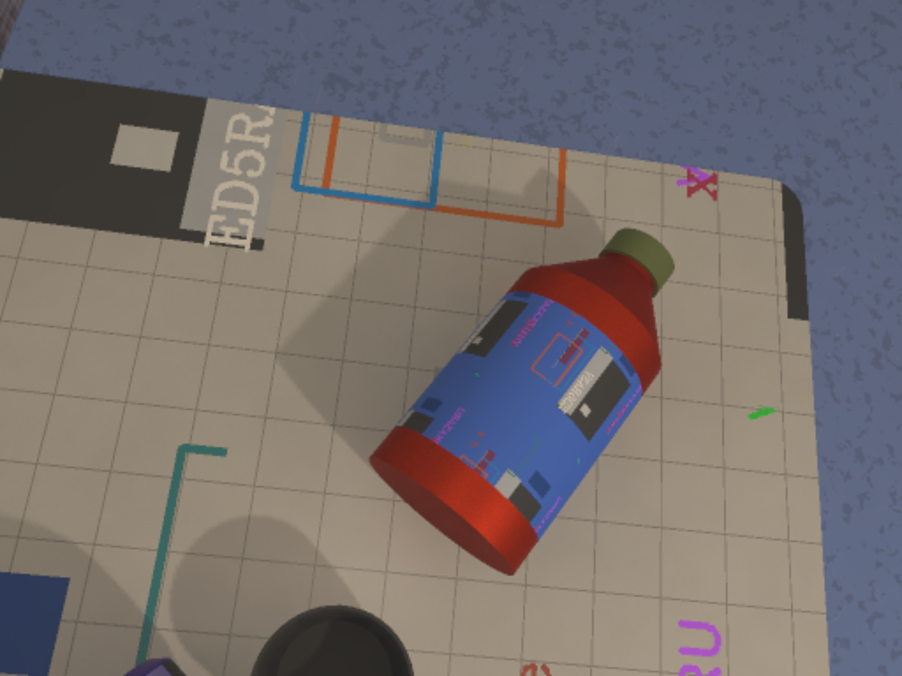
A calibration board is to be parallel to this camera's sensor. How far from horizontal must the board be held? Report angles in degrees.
19

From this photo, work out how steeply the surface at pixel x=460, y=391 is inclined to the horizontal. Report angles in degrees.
41

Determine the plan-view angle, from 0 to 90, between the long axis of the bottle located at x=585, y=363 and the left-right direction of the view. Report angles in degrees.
52

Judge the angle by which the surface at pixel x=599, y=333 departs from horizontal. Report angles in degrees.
7

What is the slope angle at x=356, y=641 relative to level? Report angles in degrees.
0

